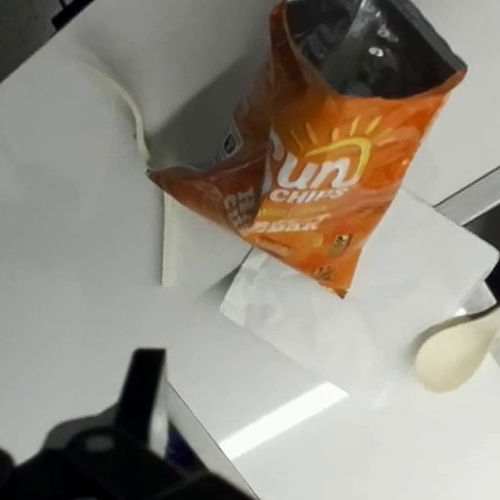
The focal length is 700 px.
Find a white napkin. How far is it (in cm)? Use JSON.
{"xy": [349, 335], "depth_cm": 42.4}
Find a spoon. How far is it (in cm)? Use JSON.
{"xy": [454, 347], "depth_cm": 41.2}
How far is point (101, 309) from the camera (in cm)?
45.2
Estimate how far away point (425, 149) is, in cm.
38.3
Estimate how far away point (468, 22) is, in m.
0.359
